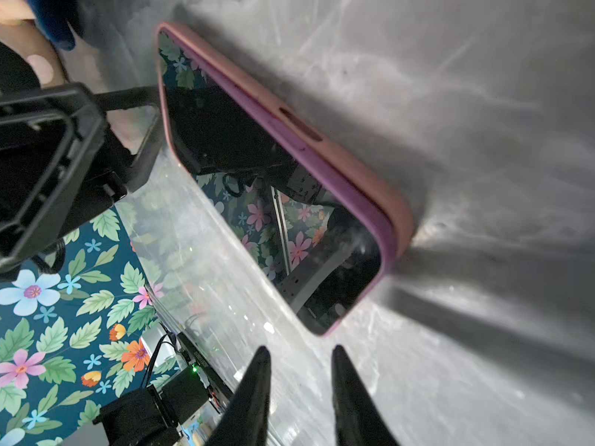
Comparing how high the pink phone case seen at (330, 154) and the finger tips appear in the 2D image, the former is higher.
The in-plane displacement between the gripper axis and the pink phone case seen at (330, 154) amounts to 0.012m right and 0.068m up.
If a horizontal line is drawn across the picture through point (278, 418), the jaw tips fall above it.
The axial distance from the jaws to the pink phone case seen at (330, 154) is 0.019m.
